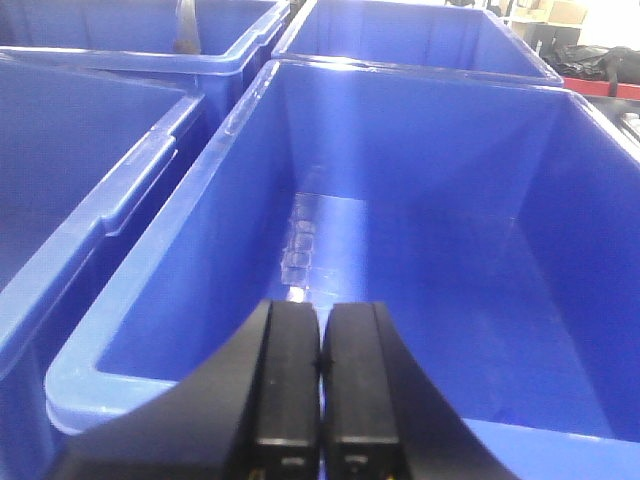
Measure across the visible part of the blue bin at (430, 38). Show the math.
Actual size ≈ 33.2 cm
Endpoints: (291, 24), (530, 49)
Size in the image = √((530 - 291)² + (49 - 24)²) = 240 px
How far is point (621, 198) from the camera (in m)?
0.413
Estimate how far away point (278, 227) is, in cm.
56.4
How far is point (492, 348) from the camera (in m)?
0.438
